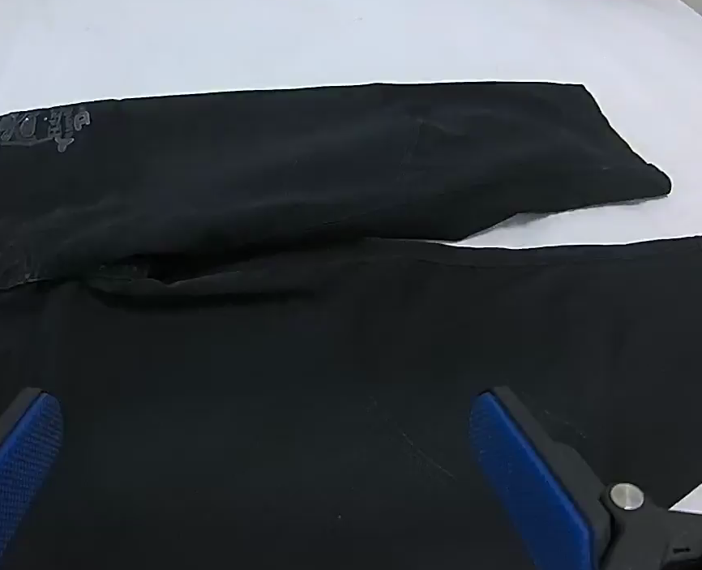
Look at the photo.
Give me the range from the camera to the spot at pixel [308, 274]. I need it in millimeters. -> 298 mm.
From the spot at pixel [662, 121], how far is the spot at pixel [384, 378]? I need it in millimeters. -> 536 mm.
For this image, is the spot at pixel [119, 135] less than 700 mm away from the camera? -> Yes.
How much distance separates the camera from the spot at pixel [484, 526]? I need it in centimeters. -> 22.0 cm.
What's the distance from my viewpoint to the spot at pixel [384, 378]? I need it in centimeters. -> 26.6 cm.
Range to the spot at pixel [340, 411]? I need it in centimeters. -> 25.2 cm.
